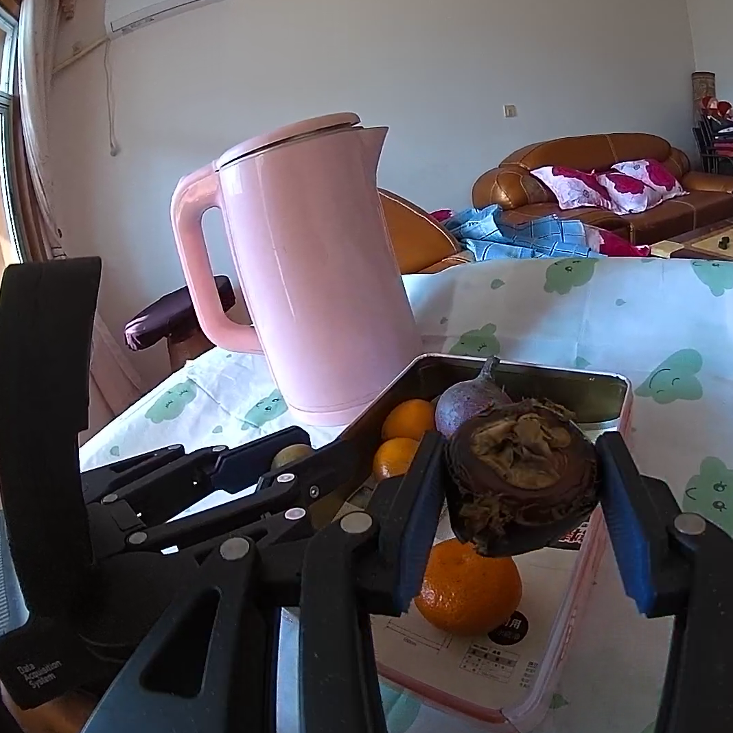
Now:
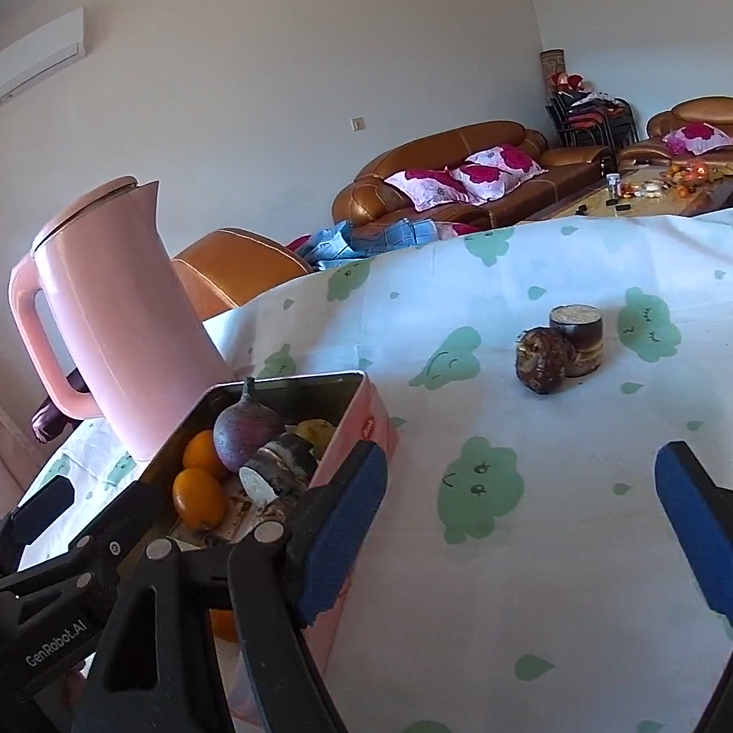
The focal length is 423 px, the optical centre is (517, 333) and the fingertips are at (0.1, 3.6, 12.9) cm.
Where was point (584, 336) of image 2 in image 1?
out of view
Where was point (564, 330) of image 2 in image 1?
out of view
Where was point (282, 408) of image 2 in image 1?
[507, 391]
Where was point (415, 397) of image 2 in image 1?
[644, 407]
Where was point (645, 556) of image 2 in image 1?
out of view
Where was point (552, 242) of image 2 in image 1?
out of view
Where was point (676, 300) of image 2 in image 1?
out of view
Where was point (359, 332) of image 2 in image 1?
[580, 330]
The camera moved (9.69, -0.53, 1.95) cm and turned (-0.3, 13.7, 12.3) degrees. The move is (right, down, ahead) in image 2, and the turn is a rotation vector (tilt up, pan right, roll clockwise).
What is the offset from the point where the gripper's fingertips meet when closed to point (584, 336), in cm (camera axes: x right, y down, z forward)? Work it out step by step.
Same point in image 1: out of view, so can't triangulate
Depth ~ 25.8 cm
Right of the camera = (x - centre x) * depth / focal length = (584 - 517) * 25.8 / 423 = 4.1 cm
Down from the camera = (y - centre y) * depth / focal length = (336 - 333) * 25.8 / 423 = 0.2 cm
From the fingertips = (right, down, depth) - fingertips = (4.1, 0.2, 25.8) - (0.1, 3.6, 12.9) = (4.0, -3.4, 12.9) cm
Between the fingers? no
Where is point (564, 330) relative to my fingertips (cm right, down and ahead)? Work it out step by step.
Same point in image 1: out of view, so can't triangulate
Depth ~ 25.8 cm
Right of the camera = (x - centre x) * depth / focal length = (564 - 517) * 25.8 / 423 = 2.9 cm
Down from the camera = (y - centre y) * depth / focal length = (330 - 333) * 25.8 / 423 = -0.2 cm
From the fingertips = (right, down, depth) - fingertips = (2.9, -0.2, 25.8) - (0.1, 3.6, 12.9) = (2.8, -3.8, 12.9) cm
Between the fingers? no
